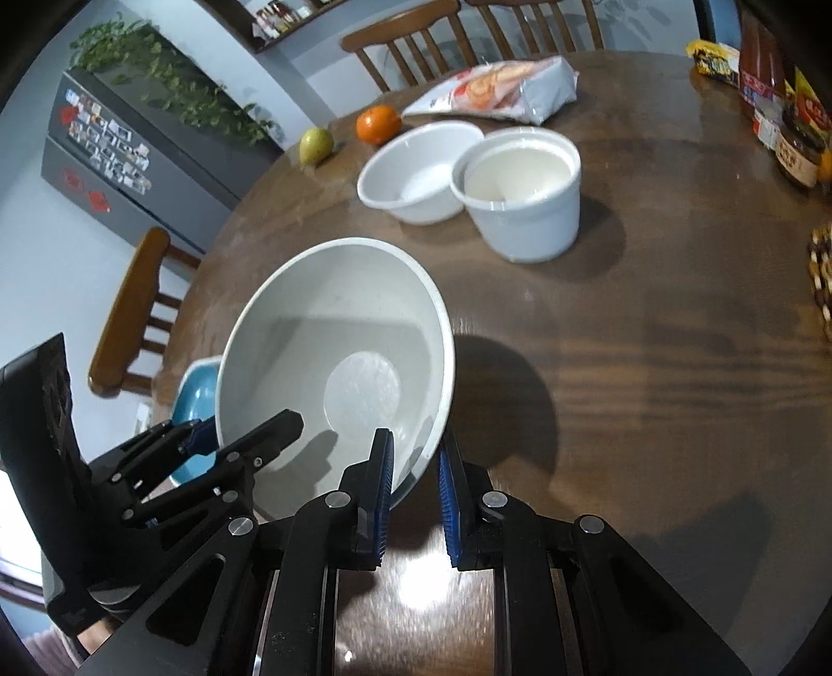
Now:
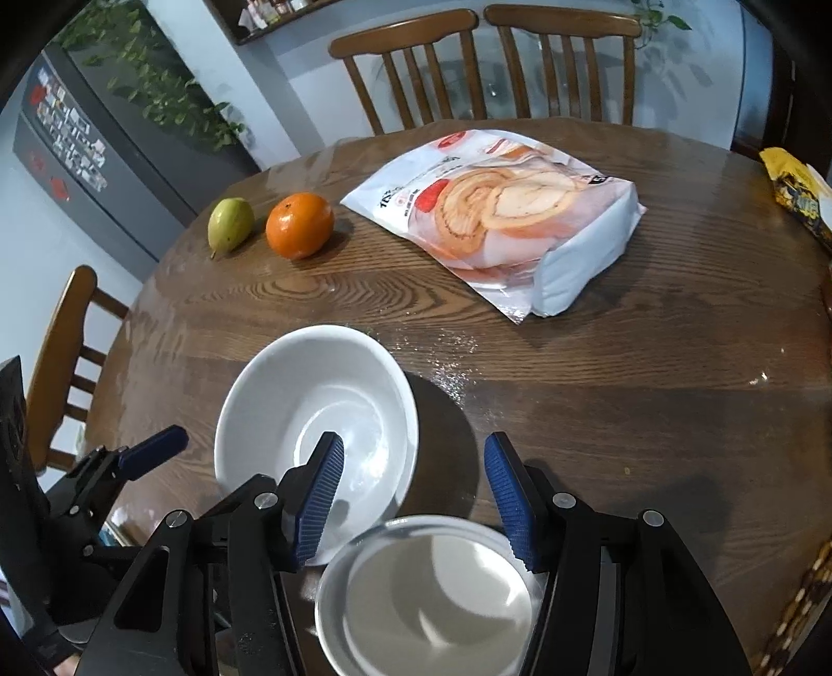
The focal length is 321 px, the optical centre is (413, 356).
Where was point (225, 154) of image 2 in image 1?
[259, 149]
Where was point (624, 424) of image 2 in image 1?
[597, 152]
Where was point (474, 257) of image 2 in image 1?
[491, 100]
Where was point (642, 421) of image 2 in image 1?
[608, 150]
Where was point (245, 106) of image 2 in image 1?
[271, 105]
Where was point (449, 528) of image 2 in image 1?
[507, 139]
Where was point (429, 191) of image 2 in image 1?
[459, 88]
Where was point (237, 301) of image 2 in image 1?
[335, 180]
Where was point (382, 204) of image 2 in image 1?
[432, 104]
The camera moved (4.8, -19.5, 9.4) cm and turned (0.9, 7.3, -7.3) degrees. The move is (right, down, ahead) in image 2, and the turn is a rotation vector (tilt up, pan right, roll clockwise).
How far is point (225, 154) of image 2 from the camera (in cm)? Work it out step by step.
In image 1: (259, 149)
Lens distortion: too large to triangulate
Estimated depth ≈ 94.8 cm
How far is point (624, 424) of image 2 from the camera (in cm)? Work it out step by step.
In image 1: (597, 152)
Lens distortion: too large to triangulate
Estimated depth ≈ 14.0 cm
